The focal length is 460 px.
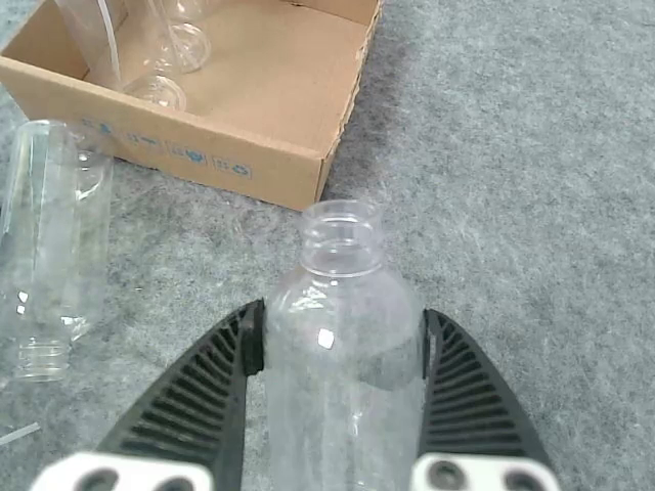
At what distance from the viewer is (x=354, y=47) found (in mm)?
308

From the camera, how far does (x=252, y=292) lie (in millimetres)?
230

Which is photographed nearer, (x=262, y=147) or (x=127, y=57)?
(x=262, y=147)

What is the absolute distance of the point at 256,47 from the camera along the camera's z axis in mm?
303

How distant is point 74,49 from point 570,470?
335 mm

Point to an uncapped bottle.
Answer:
(343, 247)

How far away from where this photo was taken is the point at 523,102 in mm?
296

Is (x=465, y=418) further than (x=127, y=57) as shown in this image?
No

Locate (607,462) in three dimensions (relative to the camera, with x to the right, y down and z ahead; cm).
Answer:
(12.3, 9.9, 21.0)

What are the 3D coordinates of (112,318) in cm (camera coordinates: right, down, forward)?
(-10.7, 3.4, 22.0)

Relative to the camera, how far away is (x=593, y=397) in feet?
0.728

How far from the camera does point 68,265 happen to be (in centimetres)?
22.5

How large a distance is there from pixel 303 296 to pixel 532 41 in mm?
281

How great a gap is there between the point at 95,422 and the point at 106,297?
5.7cm

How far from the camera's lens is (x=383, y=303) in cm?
13.6

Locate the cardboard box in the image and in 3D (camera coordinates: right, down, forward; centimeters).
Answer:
(220, 163), at (-5.7, -4.1, 22.7)

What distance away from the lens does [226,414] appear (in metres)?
0.094

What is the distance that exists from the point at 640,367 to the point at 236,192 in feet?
0.735

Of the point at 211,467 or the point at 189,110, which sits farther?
the point at 189,110
